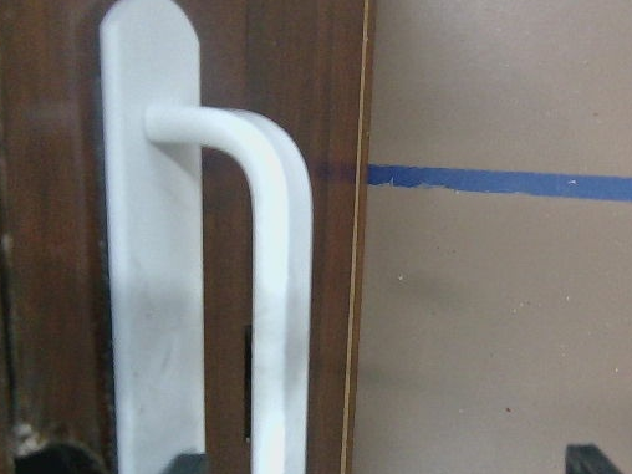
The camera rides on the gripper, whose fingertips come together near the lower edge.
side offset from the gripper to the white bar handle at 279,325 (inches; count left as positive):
+1
